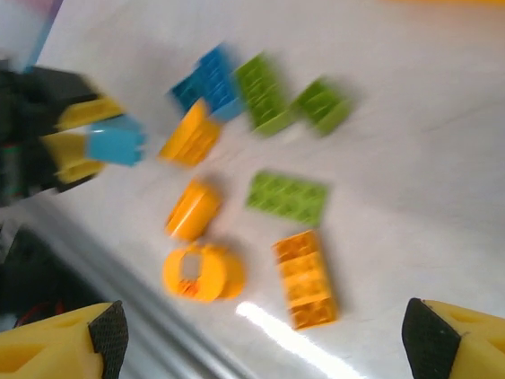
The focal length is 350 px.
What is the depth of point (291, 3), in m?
0.32
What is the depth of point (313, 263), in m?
0.24
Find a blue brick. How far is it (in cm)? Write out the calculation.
Pixel: (116, 138)
Endpoints: (89, 134), (143, 142)
Apparent size = sqrt((143 - 89)^2 + (142 - 134)^2) = 55 px
Actual size: about 4.2 cm
Depth = focal length * actual size / apparent size = 350 * 4.2 / 55 = 26.7 cm
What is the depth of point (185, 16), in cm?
38.7
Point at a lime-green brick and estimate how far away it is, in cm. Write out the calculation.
Pixel: (282, 195)
Endpoints: (282, 216), (292, 177)
Apparent size = sqrt((292 - 282)^2 + (216 - 177)^2) = 40 px
Actual size: about 3.1 cm
Depth = focal length * actual size / apparent size = 350 * 3.1 / 40 = 27.1 cm
